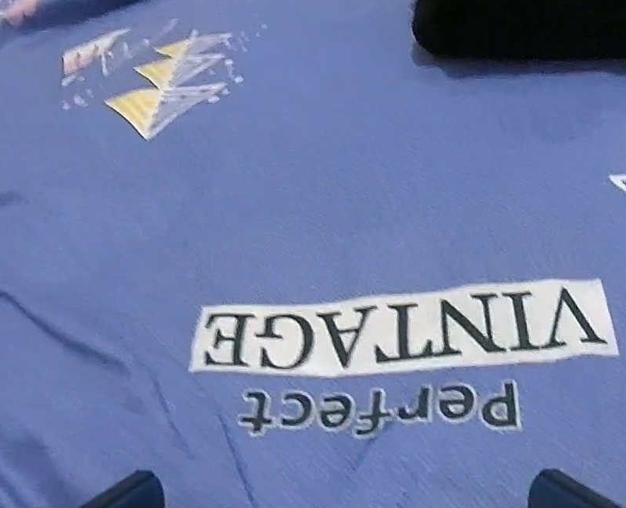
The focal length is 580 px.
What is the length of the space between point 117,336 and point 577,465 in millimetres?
205

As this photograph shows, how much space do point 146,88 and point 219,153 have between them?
12.1 centimetres

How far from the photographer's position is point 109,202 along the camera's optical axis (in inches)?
13.30

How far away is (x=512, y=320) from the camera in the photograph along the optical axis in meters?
0.219

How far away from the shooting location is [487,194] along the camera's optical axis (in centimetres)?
27.0

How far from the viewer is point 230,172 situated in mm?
329

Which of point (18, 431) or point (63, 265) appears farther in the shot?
point (63, 265)

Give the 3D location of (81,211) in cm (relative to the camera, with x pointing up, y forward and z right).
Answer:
(3.0, 33.9, -14.1)

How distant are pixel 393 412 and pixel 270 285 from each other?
0.088 meters

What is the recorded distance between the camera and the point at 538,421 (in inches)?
7.36

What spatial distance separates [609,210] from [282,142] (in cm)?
18.3

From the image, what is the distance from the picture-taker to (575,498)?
112 millimetres

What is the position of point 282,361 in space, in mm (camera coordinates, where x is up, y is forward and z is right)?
(-44, 237, -12)

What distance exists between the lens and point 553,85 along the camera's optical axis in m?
0.319

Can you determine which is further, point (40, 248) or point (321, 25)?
point (321, 25)

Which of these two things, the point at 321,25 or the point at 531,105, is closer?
the point at 531,105

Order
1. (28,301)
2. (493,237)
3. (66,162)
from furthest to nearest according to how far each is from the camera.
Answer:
(66,162)
(28,301)
(493,237)

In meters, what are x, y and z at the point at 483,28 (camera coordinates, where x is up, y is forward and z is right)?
(0.140, 0.326, 0.099)

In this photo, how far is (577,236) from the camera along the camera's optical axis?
23.9 centimetres

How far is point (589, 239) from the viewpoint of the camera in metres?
0.236

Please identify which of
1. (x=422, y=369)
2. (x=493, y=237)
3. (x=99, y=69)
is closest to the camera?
(x=422, y=369)

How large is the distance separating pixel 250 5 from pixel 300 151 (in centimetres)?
24.5

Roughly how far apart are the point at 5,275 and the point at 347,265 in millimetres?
208
